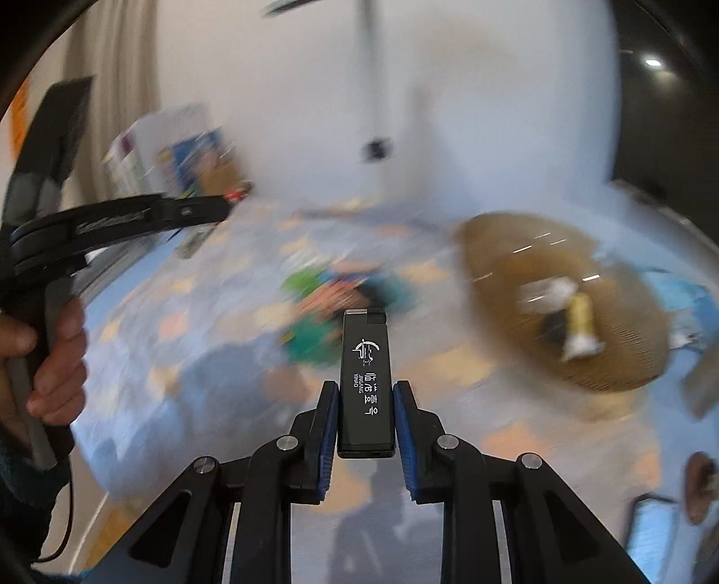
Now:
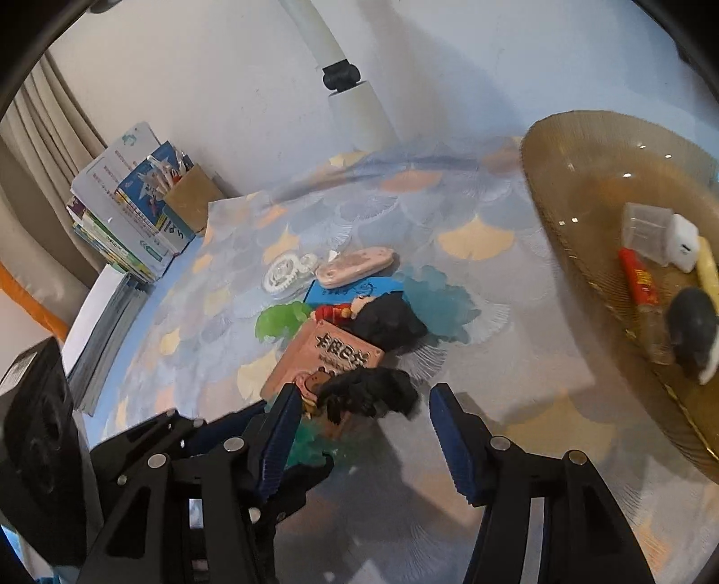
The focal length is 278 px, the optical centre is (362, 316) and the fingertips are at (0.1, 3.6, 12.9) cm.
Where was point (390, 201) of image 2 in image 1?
[382, 238]
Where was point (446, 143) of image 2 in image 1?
[426, 213]
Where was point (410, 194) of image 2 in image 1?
[396, 238]
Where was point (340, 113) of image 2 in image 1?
[366, 170]
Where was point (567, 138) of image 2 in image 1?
[495, 229]
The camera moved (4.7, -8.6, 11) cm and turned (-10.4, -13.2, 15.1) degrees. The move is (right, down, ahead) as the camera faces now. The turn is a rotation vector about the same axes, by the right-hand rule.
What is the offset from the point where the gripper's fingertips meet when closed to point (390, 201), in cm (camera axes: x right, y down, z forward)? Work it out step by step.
Same point in image 1: (382, 238)
Lens distortion: too large to triangulate
Depth by eye ≈ 22.2 cm
Right of the camera ≈ 2.4 cm
Down from the camera ≈ -9.8 cm
Offset = (right, down, depth) − fingertips = (2.4, -9.8, 22.2) − (0.1, 3.6, 12.9) = (2.3, -13.4, 9.3) cm
Is that point where the fingertips would close? no
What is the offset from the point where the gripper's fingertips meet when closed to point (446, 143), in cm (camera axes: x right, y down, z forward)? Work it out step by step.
Same point in image 1: (426, 213)
Lens distortion: too large to triangulate
Depth by eye ≈ 21.5 cm
Right of the camera ≈ 8.0 cm
Down from the camera ≈ -16.3 cm
Offset = (right, down, depth) − fingertips = (8.0, -16.3, 21.5) − (0.1, 3.6, 12.9) = (7.9, -19.9, 8.6) cm
Is that point where the fingertips would close? no
